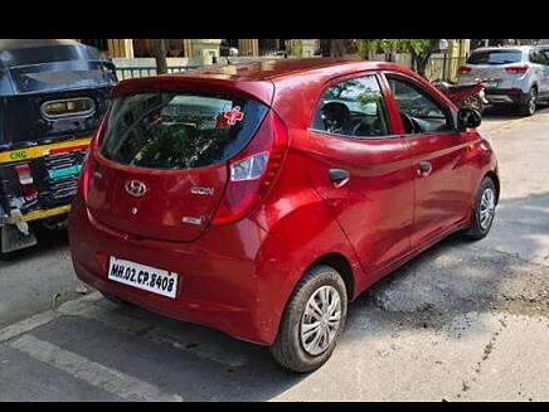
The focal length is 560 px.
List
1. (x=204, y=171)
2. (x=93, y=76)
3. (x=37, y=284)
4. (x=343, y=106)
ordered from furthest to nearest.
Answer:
1. (x=93, y=76)
2. (x=37, y=284)
3. (x=343, y=106)
4. (x=204, y=171)

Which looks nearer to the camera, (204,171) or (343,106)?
(204,171)

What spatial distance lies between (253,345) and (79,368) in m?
1.04

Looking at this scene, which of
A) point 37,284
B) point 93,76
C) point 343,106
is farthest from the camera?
point 93,76

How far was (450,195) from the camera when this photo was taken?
4.47 metres

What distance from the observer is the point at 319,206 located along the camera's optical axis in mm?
3118

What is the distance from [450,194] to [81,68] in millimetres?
3719

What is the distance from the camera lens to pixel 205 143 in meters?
3.05

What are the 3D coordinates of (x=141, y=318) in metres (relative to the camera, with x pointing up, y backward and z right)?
(-0.79, -4.02, -0.93)

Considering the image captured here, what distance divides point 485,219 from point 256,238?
3.12 metres

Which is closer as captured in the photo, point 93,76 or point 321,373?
point 321,373

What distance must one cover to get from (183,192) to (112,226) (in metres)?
0.60

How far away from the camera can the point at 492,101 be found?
13507 mm

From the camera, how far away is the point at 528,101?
1333 centimetres

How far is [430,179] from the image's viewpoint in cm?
414

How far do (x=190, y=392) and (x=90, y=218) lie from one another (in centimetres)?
121

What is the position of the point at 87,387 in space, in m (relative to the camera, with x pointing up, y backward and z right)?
(-1.02, -3.21, -1.04)

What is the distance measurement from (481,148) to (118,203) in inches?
128

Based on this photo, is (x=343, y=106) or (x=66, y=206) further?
(x=66, y=206)

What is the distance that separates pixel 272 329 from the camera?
294 centimetres

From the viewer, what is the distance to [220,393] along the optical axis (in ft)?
10.1

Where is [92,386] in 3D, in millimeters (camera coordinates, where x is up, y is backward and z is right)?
(-1014, -3221, -1020)

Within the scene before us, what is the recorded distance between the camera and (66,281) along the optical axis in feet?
15.6
